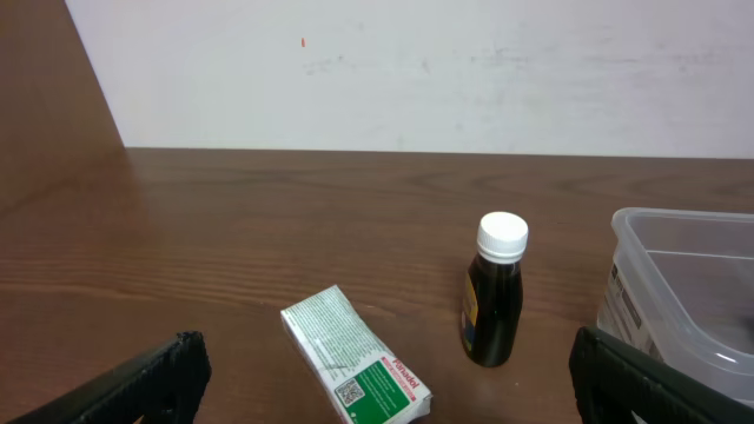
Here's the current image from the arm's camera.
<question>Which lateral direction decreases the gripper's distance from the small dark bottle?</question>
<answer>right</answer>
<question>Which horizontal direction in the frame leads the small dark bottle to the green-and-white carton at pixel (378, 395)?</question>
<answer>left</answer>
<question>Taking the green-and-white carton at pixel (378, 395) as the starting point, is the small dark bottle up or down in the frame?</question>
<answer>up</answer>
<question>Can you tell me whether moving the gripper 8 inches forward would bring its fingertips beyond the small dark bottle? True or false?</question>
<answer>True</answer>
